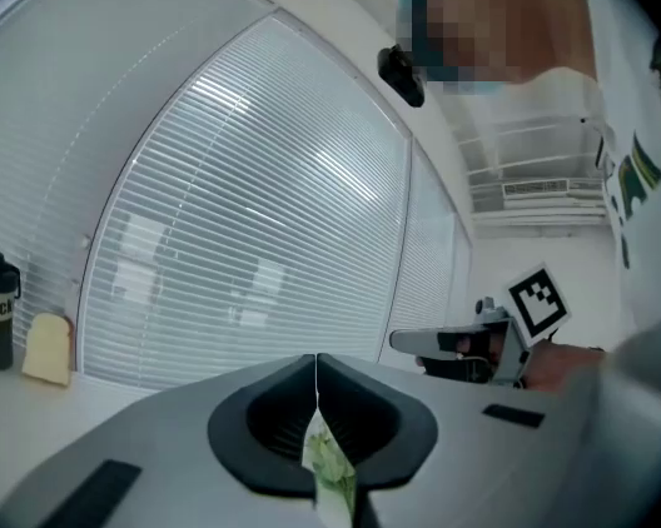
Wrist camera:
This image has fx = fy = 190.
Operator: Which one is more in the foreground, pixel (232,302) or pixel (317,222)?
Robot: pixel (232,302)
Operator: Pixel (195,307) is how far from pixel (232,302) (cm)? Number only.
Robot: 9.5
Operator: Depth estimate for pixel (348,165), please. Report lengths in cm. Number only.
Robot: 72.4
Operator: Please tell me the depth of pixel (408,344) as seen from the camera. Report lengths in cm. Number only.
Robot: 18.4
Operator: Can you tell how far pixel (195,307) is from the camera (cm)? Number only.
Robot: 39.9
